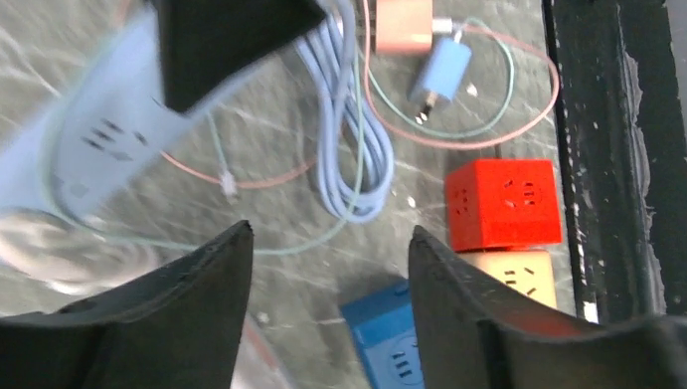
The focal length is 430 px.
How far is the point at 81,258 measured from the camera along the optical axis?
217 mm

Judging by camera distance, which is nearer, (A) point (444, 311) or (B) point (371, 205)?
(A) point (444, 311)

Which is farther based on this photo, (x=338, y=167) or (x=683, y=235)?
(x=683, y=235)

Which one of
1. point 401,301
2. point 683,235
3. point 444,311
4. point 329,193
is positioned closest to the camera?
point 444,311

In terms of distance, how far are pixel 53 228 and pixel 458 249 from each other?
253mm

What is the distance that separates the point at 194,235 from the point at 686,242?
41.4cm

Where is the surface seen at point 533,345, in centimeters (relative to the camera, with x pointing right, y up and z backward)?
(2.2, -1.7, -4.9)

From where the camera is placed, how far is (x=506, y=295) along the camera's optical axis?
0.086 m

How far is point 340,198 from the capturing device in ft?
1.034

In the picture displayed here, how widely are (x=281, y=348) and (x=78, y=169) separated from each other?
194 millimetres

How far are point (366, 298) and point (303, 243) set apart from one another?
0.206 ft

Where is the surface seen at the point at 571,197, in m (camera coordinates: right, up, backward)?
(0.194, -0.002, -0.361)

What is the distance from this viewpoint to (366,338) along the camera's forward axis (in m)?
0.271

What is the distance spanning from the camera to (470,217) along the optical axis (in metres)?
0.299

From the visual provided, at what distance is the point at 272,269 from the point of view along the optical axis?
324 millimetres

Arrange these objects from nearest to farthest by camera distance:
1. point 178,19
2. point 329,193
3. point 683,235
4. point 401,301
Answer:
point 178,19 → point 401,301 → point 329,193 → point 683,235

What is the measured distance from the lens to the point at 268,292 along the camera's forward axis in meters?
0.323

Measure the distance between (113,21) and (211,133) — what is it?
10.9cm

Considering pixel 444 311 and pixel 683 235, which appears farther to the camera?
pixel 683 235

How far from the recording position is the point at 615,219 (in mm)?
365

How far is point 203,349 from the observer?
0.327ft

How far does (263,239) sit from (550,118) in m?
0.259

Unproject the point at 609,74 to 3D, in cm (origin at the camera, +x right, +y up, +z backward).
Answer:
(23.5, 10.6, -36.9)
